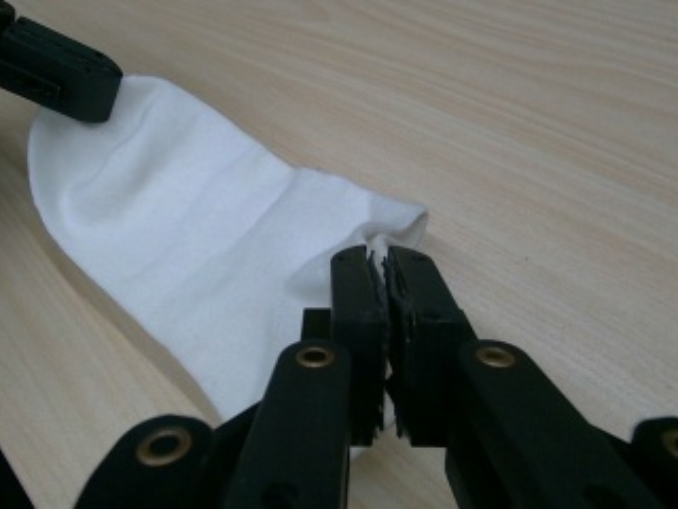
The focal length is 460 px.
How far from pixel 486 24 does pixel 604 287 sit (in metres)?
0.15

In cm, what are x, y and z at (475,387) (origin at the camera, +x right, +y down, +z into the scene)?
(1.9, 1.8, 6.4)

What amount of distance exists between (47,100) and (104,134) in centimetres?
2.3

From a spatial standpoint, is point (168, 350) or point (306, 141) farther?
point (306, 141)

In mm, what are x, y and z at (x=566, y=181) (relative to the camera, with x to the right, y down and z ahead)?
(86, -28, 175)

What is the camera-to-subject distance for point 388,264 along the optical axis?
0.340 ft

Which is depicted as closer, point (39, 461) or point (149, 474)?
point (149, 474)

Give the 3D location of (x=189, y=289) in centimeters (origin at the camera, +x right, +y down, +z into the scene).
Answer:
(-5.6, 1.3, 17.1)

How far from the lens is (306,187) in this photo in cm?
17.8

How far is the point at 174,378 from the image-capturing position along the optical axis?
6.16 inches

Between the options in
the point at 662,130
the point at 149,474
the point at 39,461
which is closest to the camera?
the point at 149,474

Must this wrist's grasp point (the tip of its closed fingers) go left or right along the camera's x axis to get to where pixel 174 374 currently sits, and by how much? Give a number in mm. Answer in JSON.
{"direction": "left", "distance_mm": 64}

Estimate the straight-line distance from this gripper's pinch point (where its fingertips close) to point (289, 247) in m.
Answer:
0.06

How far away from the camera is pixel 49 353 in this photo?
0.17 metres

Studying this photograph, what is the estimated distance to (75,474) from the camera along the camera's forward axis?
0.475 ft

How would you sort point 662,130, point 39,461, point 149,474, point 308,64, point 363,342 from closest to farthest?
1. point 149,474
2. point 363,342
3. point 39,461
4. point 662,130
5. point 308,64

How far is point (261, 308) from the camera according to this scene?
15.7 cm

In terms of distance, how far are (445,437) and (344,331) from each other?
24 millimetres

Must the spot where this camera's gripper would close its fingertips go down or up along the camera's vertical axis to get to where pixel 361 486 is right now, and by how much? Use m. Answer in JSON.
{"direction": "down", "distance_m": 0.060}

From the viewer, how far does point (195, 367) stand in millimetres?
150

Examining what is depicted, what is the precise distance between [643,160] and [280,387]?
17.4cm

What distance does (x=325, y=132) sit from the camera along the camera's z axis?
0.21 metres

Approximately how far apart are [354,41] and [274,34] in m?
0.05

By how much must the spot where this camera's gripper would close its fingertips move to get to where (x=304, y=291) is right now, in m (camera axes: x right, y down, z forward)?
(-0.019, 0.005, 0.033)

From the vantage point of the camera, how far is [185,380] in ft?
0.51

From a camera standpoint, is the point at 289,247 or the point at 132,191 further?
the point at 132,191
